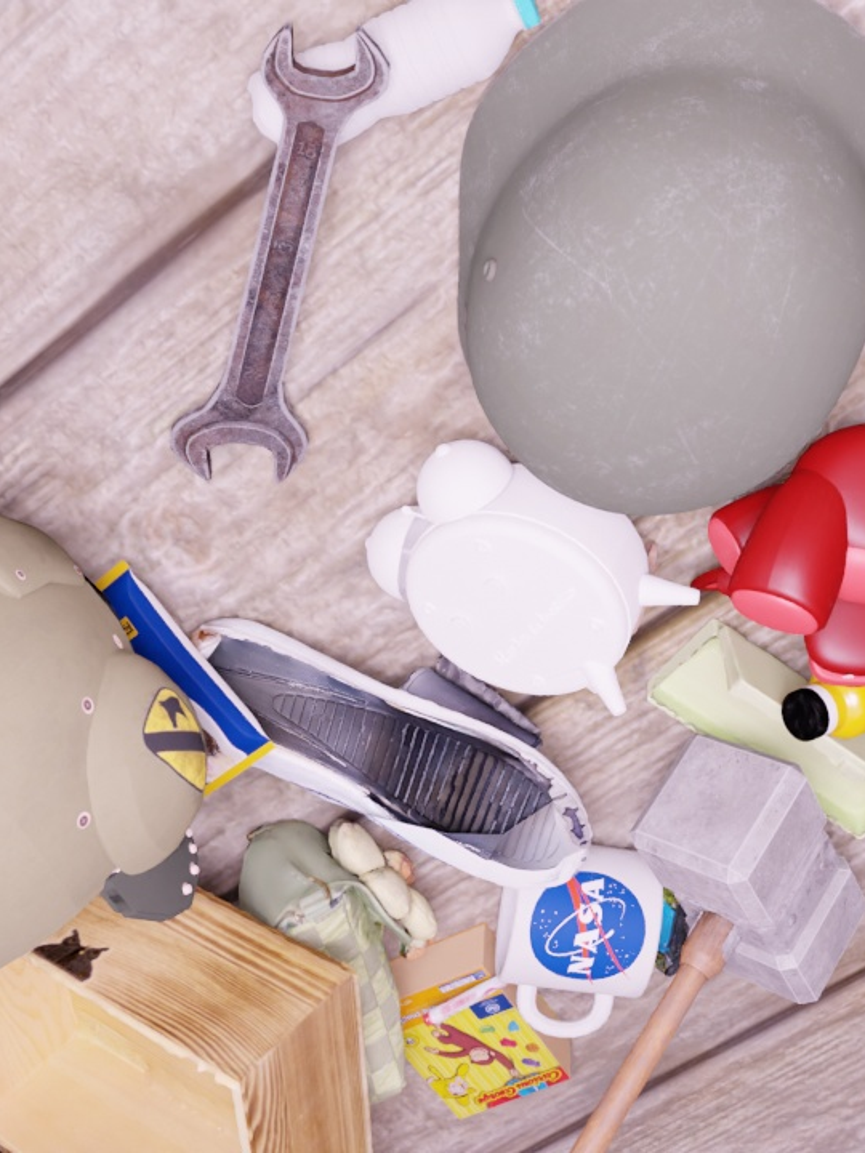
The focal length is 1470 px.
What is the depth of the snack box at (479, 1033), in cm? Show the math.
Opposite edges: (435, 942), (507, 1102)
Physical size ≈ 12.2 cm
Size in pixels = sqrt((507 - 435)^2 + (1102 - 942)^2) = 175 px
Depth = focal length * physical size / size in pixels = 1470 * 12.2 / 175 = 102.5 cm
